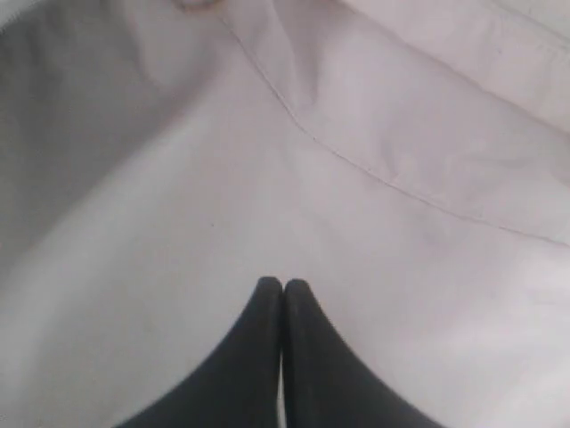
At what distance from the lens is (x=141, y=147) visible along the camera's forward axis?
254 mm

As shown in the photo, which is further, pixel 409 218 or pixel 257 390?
pixel 409 218

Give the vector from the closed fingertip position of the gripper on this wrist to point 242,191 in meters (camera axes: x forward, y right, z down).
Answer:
(0.129, -0.023, -0.034)

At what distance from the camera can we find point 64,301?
0.833ft

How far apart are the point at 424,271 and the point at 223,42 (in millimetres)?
174

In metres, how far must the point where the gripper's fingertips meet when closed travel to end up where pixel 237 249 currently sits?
0.127

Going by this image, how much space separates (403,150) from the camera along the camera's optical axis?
24.5 centimetres

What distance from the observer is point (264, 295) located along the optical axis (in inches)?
4.21

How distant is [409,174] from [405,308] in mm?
71

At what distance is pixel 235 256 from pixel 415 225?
0.320 feet

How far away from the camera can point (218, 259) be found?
0.244m

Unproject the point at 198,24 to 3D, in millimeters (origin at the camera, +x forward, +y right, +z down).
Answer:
(270, -51, -101)

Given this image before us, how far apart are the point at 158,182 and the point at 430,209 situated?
14.8 centimetres

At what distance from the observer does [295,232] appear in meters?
0.245

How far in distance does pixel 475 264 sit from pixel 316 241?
0.081 metres

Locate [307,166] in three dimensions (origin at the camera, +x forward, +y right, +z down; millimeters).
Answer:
(252, 13, -16)

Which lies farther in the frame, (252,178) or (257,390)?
(252,178)

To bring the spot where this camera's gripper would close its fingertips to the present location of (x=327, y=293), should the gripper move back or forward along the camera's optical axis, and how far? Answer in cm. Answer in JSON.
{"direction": "forward", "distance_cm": 12.0}

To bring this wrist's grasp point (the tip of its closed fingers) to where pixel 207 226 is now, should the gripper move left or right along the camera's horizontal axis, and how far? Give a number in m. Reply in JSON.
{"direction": "left", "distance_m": 0.041}

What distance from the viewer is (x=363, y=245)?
243 mm

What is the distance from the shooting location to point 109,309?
0.825 feet

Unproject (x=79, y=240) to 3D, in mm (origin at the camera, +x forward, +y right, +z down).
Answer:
(257, -115, 26)

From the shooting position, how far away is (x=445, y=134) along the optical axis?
0.240 meters

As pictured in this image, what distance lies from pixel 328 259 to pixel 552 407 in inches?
4.95

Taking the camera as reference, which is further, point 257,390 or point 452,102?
point 452,102
